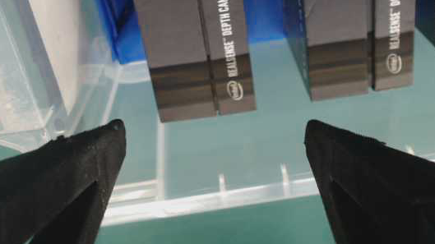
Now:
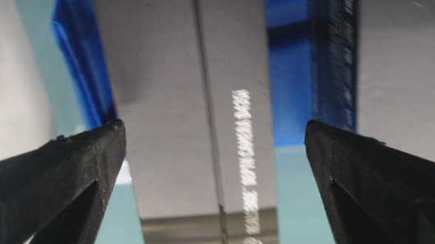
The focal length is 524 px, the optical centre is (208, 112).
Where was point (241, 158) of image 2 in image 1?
[220, 14]
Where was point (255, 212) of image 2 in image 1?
[233, 58]
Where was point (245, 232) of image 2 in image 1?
[227, 76]
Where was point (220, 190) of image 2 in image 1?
[207, 41]
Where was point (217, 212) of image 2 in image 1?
[205, 59]
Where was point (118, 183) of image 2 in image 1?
[130, 81]
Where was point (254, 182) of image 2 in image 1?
[231, 33]
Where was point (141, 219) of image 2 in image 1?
[151, 69]
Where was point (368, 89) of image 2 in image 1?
out of view
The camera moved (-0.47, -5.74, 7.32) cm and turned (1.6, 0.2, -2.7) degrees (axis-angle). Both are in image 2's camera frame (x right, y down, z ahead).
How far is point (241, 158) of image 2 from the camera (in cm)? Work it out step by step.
In image 1: (220, 14)
Lens distortion: small
Without the rotation = (220, 14) rotated by (-1.6, -0.2, 2.7) degrees = (222, 30)
Parallax in y = 30 - 158 = -128 px
Pixels from centre = 30 - 112 = -82 px
Depth = (focal length · move down - pixels from centre · move ahead) / parallax = (524 · (-5.74) - (-82) · 7.32) / (-128) = (-3007.76 - (-600.24)) / (-128) = -2407.52 / (-128) = 18.8 cm
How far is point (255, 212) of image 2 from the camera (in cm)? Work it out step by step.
In image 1: (233, 58)
Lens distortion: small
Without the rotation = (233, 58) rotated by (-1.6, -0.2, 2.7) degrees = (233, 74)
Parallax in y = 74 - 212 = -138 px
Pixels from centre = 74 - 112 = -38 px
Depth = (focal length · move down - pixels from centre · move ahead) / parallax = (524 · (-5.74) - (-38) · 7.32) / (-138) = (-3007.76 - (-278.16)) / (-138) = -2729.6 / (-138) = 19.8 cm
